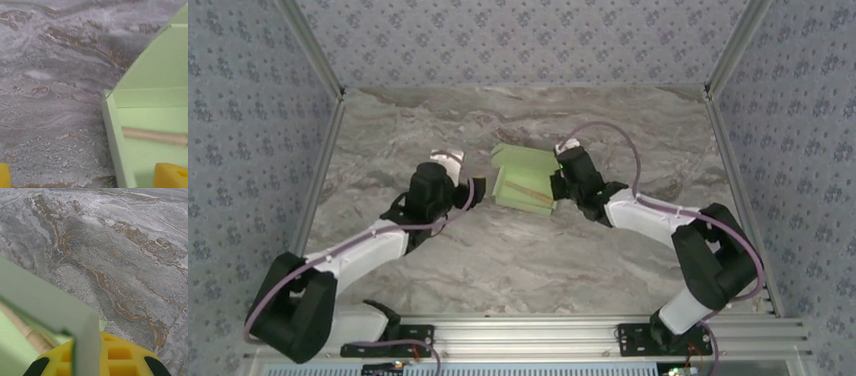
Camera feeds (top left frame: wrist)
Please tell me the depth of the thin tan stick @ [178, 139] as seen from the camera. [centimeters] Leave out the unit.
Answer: 24.0
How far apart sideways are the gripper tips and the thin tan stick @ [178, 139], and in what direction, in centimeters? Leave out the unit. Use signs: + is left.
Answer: -11.2
